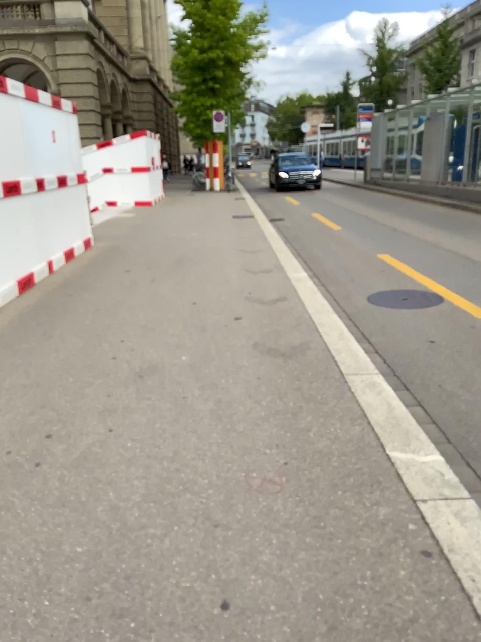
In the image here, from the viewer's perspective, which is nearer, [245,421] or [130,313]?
[245,421]

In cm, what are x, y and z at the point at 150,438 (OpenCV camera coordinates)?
(-46, 60, 265)

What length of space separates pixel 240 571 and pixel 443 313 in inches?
144

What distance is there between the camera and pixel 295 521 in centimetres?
206

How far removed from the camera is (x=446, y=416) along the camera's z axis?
10.0 ft

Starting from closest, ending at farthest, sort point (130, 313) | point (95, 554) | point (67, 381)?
point (95, 554) → point (67, 381) → point (130, 313)

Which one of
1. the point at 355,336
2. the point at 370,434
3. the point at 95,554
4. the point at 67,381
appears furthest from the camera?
the point at 355,336

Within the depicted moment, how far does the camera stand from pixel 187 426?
2771 millimetres

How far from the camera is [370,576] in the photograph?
5.89 feet

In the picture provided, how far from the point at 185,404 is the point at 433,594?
1656 millimetres

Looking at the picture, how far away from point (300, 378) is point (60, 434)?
1.49 meters

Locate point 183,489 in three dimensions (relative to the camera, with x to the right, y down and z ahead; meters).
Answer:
(-0.25, 0.72, 2.26)

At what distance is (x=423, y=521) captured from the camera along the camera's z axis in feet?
6.78

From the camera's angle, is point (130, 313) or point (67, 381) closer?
point (67, 381)

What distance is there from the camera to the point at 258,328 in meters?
4.34

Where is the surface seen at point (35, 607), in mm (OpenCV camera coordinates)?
(-652, 908, 1672)

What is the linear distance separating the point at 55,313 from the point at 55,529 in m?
3.06

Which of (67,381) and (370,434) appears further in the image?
(67,381)

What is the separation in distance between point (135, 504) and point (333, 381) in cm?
163

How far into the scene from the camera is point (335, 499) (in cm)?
220

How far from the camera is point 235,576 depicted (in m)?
1.79

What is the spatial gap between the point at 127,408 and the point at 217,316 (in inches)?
71.4

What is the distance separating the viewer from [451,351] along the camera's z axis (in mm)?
4008
